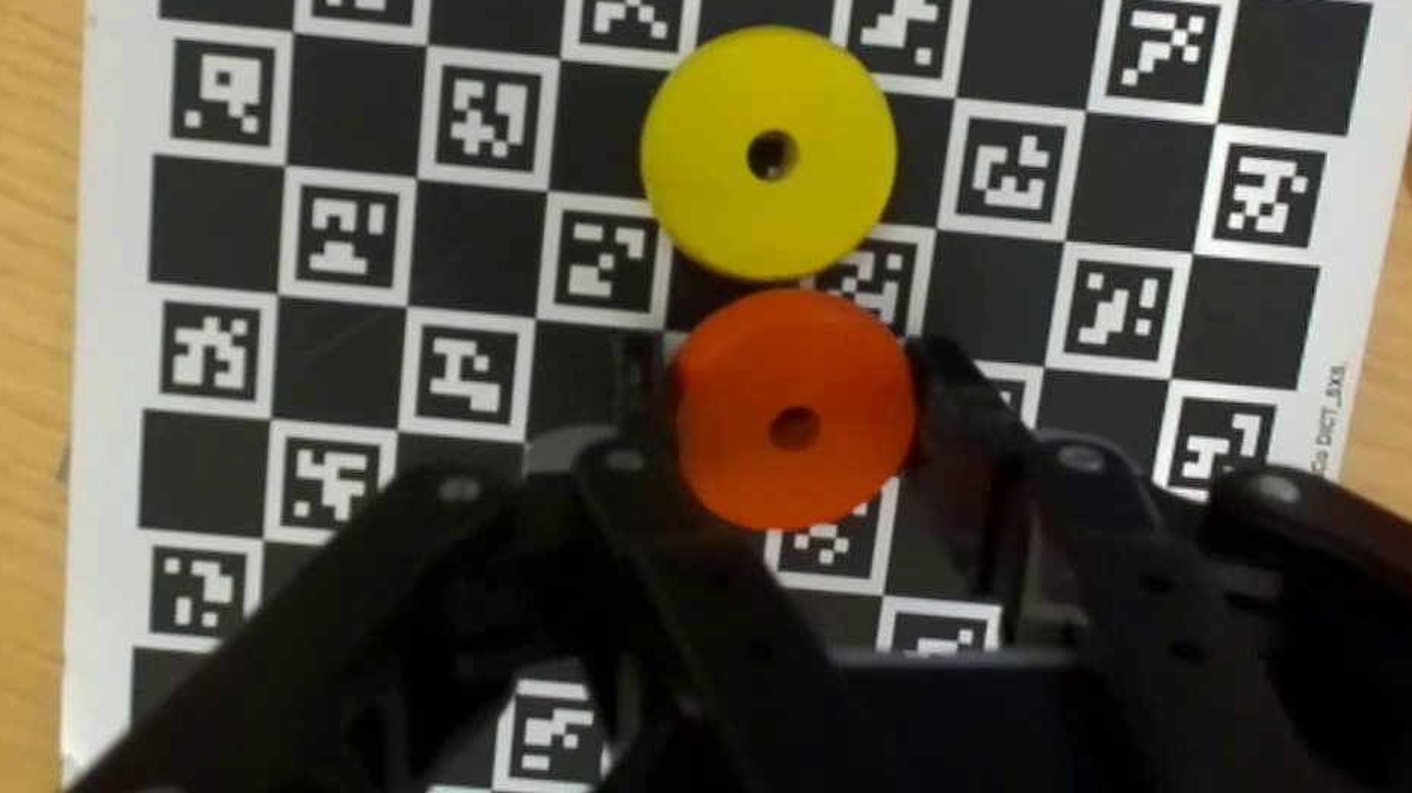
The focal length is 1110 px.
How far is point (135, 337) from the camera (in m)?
0.171
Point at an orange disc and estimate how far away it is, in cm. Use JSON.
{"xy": [794, 372], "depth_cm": 15.4}
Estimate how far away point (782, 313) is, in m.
0.153
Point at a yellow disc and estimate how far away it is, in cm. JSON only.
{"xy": [767, 126], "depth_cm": 15.7}
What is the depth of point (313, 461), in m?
0.174
